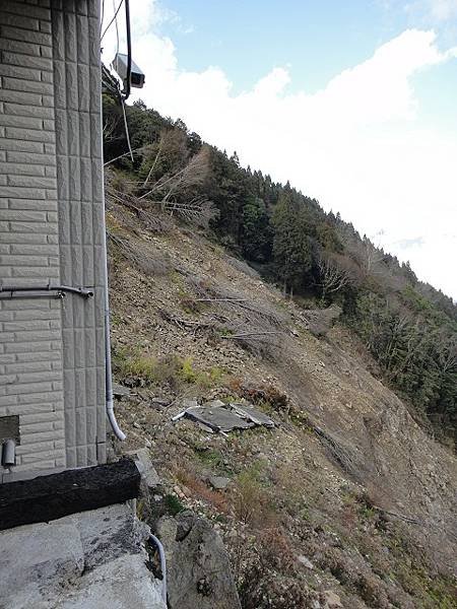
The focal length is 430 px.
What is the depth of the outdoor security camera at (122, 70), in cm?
265.8
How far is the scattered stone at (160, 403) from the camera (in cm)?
695.3
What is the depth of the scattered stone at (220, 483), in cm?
512.9
